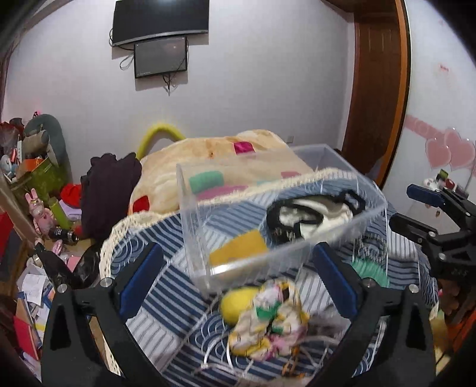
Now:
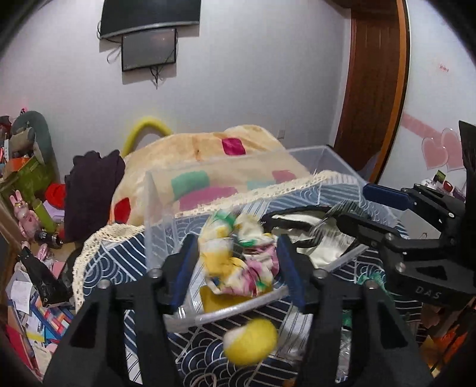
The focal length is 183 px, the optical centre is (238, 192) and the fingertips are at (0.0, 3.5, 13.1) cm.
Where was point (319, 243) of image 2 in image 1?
[320, 222]
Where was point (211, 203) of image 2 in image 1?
[228, 195]
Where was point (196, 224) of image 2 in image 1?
[216, 211]
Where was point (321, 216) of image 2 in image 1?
[322, 202]
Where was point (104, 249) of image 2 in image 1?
[131, 233]
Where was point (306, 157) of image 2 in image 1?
[309, 156]
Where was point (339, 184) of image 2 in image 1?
[340, 179]
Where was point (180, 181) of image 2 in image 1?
[198, 179]
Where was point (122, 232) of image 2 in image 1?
[149, 219]
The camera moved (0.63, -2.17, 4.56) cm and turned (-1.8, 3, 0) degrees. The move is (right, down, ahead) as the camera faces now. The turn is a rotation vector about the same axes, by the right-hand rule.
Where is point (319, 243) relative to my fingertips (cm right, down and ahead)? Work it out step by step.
In image 1: (320, 222)
Lens distortion: noticeable, but triangulation still works here
Corrected for the turn = (320, 222) rotated by (1.8, -3, 0) degrees = (308, 216)
Parallax in y = 216 − 243 = -27 px
Pixels from centre = 216 − 192 = 24 px
Depth = (focal length × move down − pixels from centre × move ahead) / parallax = (183 × (-2.17) − 24 × 4.56) / (-27) = (-397.11 − 109.44) / (-27) = -506.55 / (-27) = 18.8 cm
Right of the camera ≈ 9.1 cm
Down from the camera ≈ 5.7 cm
Offset = (right, down, depth) − fingertips = (9.1, 5.7, 18.8) − (0.0, 3.5, 13.1) = (9.1, 2.2, 5.7) cm
If I closed now, would that point be between the fingertips? no
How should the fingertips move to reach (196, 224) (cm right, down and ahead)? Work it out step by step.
In image 1: (216, 211)
Lens distortion: small
Corrected for the turn = (216, 211) rotated by (1.8, -3, 0) degrees = (206, 205)
Parallax in y = 205 − 224 = -19 px
Pixels from centre = 205 − 192 = 13 px
Depth = (focal length × move down − pixels from centre × move ahead) / parallax = (183 × (-2.17) − 13 × 4.56) / (-19) = (-397.11 − 59.28) / (-19) = -456.39 / (-19) = 24.0 cm
Right of the camera = (x − centre x) × depth / focal length = (196 − 238) × 24.0 / 183 = -5.5 cm
Down from the camera = (y − centre y) × depth / focal length = (224 − 192) × 24.0 / 183 = 4.2 cm
Offset = (right, down, depth) − fingertips = (-5.5, 4.2, 24.0) − (0.0, 3.5, 13.1) = (-5.5, 0.7, 10.9) cm
If I closed now, would that point be between the fingertips? no
